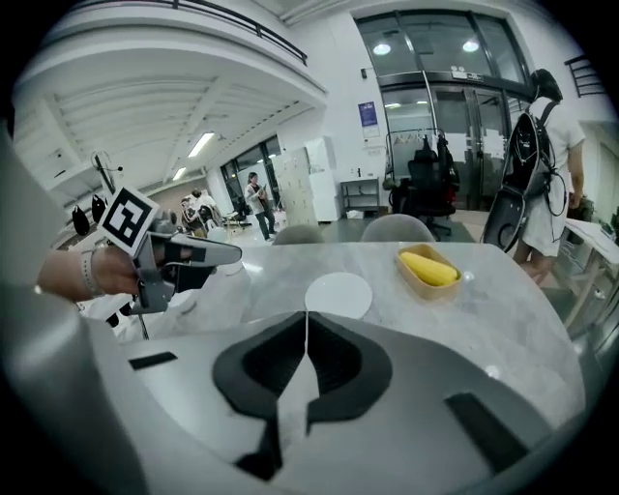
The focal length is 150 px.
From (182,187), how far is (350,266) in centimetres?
628.5

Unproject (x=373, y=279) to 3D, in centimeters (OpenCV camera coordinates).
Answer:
(17.5, 10.2, 36.6)

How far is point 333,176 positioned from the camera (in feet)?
8.672

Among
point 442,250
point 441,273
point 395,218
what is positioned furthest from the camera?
point 395,218

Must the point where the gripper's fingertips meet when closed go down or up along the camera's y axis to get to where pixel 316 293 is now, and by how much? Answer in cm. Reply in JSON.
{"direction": "down", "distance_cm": 8.0}

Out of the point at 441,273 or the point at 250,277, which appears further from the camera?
the point at 250,277

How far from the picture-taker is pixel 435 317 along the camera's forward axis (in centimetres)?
22.2

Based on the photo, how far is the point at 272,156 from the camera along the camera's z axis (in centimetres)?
368.2

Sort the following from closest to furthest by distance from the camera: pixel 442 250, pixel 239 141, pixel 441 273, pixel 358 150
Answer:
pixel 441 273 → pixel 442 250 → pixel 358 150 → pixel 239 141

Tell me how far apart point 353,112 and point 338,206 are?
1.911 m

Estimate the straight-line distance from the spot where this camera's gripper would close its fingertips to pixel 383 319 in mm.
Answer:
247

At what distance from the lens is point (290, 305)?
0.355 m

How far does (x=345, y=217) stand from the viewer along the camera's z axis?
3103 mm

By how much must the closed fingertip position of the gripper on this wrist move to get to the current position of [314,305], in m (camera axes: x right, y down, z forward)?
(0.022, 0.099, 0.223)

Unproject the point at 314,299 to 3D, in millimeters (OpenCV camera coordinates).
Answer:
(15, 142, 348)

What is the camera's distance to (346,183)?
274.1cm

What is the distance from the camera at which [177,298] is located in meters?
0.382

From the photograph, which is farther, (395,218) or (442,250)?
(395,218)

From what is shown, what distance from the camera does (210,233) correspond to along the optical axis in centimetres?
48.3

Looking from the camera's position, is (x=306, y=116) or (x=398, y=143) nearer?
(x=398, y=143)

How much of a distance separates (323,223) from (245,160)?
337.0cm

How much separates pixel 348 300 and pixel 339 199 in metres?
2.872

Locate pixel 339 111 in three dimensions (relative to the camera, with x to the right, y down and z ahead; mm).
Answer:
(616, -2563, 2279)

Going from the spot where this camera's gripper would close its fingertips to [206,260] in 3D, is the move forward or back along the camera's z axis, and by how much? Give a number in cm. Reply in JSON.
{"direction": "forward", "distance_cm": 6.6}

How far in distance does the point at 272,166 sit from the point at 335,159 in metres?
1.958

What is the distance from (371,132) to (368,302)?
311.1cm

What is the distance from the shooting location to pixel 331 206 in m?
2.899
